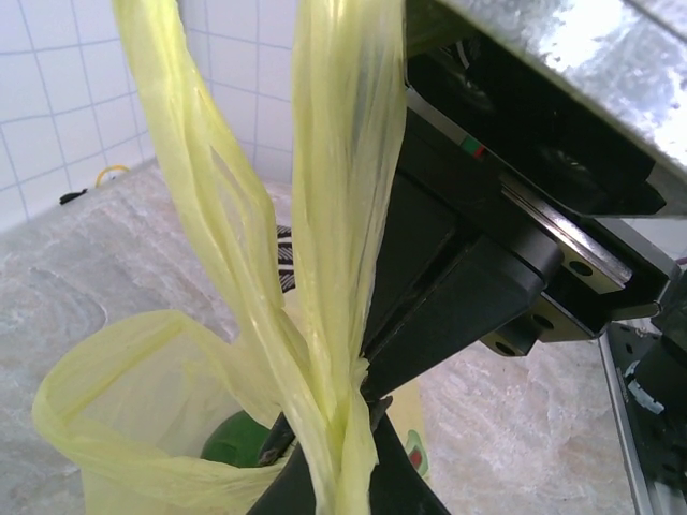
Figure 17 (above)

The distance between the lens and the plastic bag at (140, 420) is 0.331 m.
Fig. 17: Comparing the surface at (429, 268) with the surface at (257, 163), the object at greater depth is the surface at (257, 163).
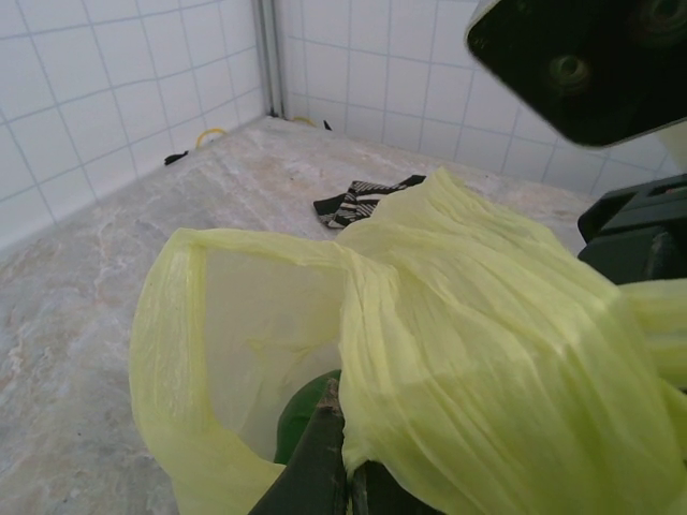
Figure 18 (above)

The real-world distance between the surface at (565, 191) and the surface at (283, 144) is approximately 0.421 m.
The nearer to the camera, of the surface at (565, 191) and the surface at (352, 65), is the surface at (565, 191).
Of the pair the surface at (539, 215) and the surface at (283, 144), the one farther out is the surface at (283, 144).
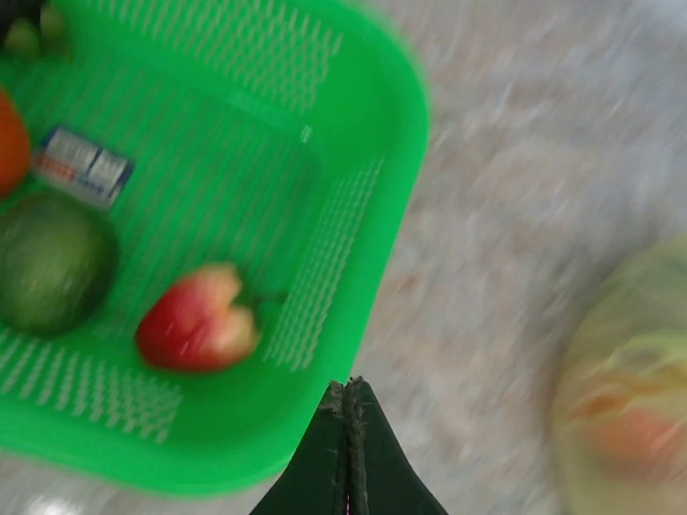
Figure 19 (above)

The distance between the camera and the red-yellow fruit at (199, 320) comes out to 0.227 m.
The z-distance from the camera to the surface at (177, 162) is 0.286 m.
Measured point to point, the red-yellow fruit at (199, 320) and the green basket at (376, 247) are 0.103 m apart.
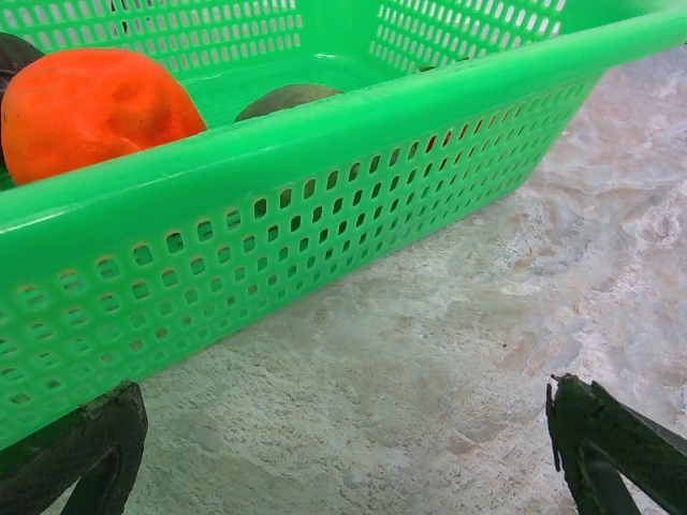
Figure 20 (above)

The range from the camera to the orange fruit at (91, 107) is 0.137 m.
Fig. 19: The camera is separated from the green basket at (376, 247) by 0.218 m.
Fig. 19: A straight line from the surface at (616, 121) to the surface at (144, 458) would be 0.505 m long.
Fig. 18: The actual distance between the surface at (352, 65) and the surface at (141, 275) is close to 0.497 m.
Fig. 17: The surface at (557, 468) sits 0.352 m from the camera.
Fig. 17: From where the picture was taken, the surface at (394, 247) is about 0.101 m away.
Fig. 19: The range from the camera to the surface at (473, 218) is 0.357 m.
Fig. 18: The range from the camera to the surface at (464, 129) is 0.675 m.
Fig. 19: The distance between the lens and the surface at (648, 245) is 0.416 m.
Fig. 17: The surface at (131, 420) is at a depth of 0.330 m.
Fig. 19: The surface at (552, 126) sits 0.406 m from the camera.
